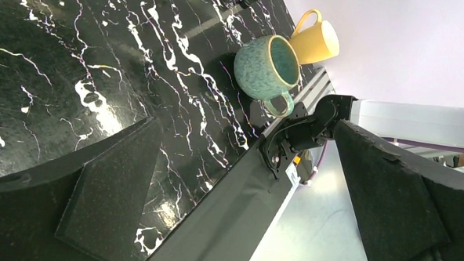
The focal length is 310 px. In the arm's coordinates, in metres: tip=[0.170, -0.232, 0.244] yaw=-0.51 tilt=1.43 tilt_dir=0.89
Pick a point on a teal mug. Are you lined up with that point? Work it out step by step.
Teal mug: pixel (265, 65)
Going straight down, the gripper lands at: (58, 181)
Gap right in the image ≈ 0.220 m
Gap up in the image ≈ 0.202 m
Image right, in the arm's axes = (cos(yaw), sin(yaw)) = (cos(-0.51), sin(-0.51)) = (0.873, -0.488)
Image up, in the arm's axes = (-sin(yaw), cos(yaw)) = (0.488, 0.873)
Move = gap right × image right + gap up × image up = 0.220 × (0.873, -0.488) + 0.202 × (0.488, 0.873) = (0.291, 0.069) m
Goal = tip + move = (0.170, -0.232) + (0.291, 0.069) = (0.461, -0.163) m
Distance to move = √(0.291² + 0.069²) = 0.299 m
Lined up (within 0.02 m)? 0.299 ≥ 0.02, so no
